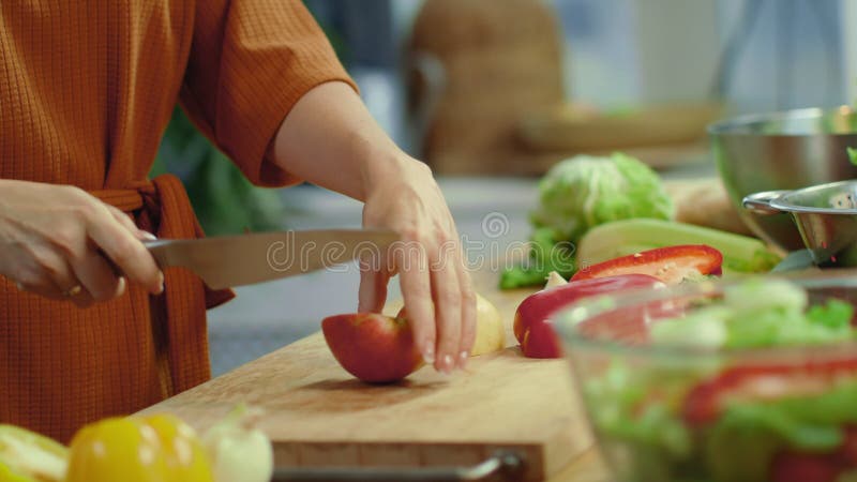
<question>What's the z-distance of the red apple near x=372, y=346 from the camera? Measure in feet. Round it.</question>
<answer>I'd say 4 ft.</answer>
